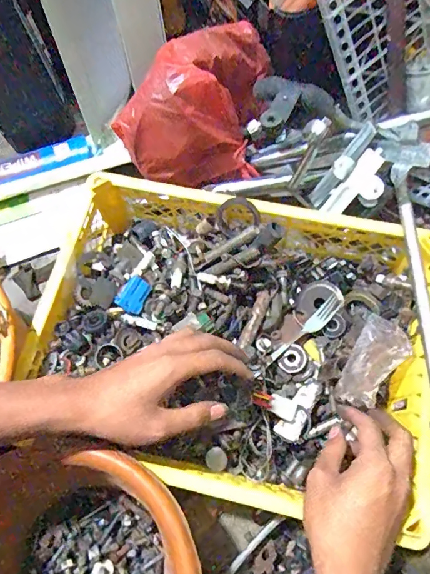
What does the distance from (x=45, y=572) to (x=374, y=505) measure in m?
0.36

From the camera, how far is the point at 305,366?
507 millimetres

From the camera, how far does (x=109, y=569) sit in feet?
1.52

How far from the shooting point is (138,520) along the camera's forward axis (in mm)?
495

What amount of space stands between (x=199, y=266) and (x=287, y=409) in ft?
0.63

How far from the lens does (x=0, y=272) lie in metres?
0.61

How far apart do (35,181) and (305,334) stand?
17.32 inches

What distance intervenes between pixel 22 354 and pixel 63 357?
0.143ft

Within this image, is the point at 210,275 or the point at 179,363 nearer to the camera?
the point at 179,363

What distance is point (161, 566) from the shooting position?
486 mm

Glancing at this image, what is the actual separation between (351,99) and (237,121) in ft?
0.47

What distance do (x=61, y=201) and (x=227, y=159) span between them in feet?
0.85

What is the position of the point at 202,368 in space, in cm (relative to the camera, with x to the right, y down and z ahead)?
(-1.1, 7.1, 37.4)

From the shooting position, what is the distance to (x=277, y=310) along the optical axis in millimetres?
532

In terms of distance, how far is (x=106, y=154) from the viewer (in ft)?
2.15

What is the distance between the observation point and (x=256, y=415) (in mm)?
473

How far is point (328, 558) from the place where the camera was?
320 mm

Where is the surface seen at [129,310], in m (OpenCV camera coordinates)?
(-0.097, 0.027, 0.488)

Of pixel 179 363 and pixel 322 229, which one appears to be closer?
pixel 179 363

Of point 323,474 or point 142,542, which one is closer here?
point 323,474

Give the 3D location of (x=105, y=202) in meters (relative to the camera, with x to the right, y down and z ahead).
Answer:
(-0.135, -0.104, 0.531)
